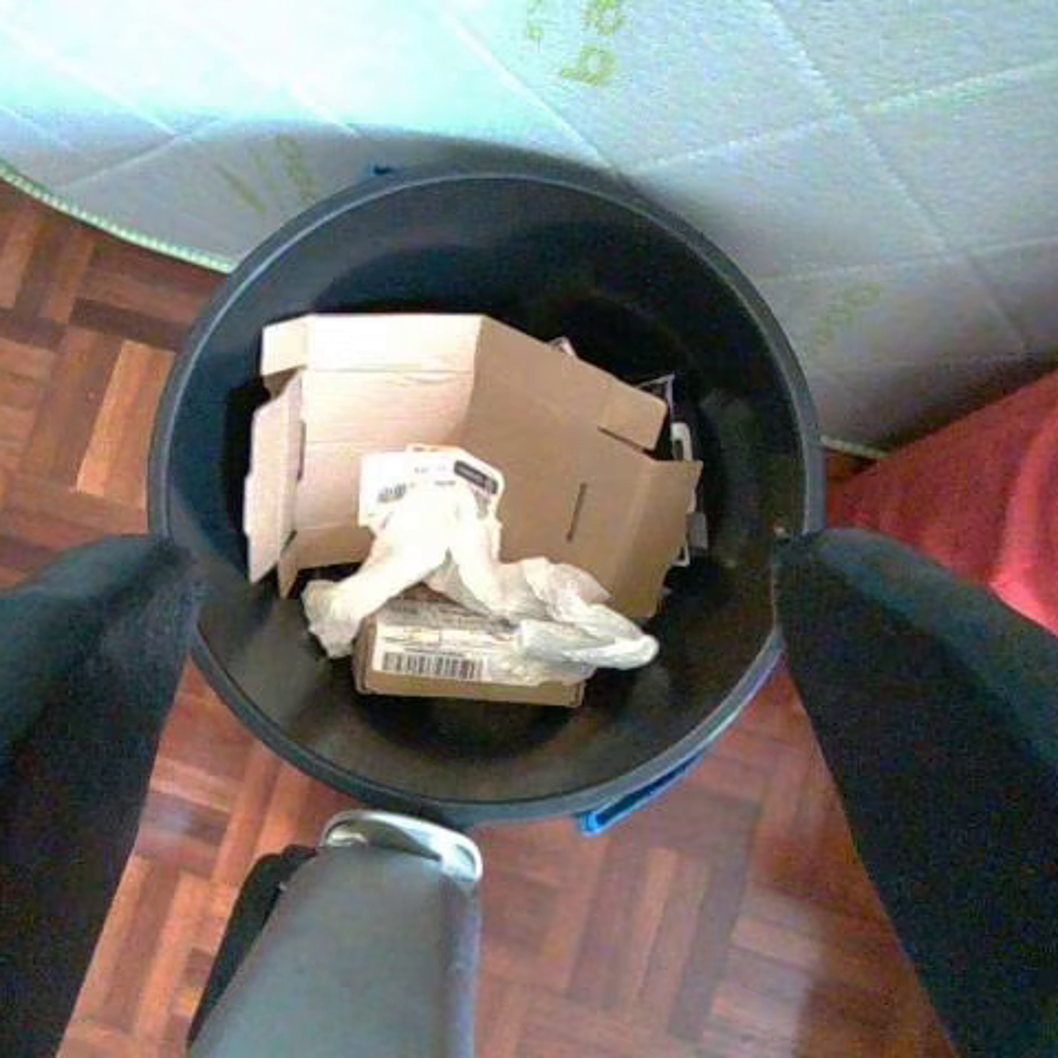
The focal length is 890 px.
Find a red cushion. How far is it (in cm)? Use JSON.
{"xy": [1032, 497], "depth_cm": 34.7}
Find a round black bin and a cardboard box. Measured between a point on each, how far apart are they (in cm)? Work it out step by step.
Round black bin: at (479, 221), depth ≈ 44.5 cm
Cardboard box: at (419, 649), depth ≈ 49.4 cm
Gap in the image plane ≈ 22.4 cm
Depth gap = 49.4 - 44.5 = 4.9 cm
Straight-line distance = √(gap in the image plane² + depth gap²) = √(22.4² + 4.9²) = 22.9 cm
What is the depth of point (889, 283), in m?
0.437
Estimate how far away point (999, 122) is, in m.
0.306
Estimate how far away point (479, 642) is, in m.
0.494
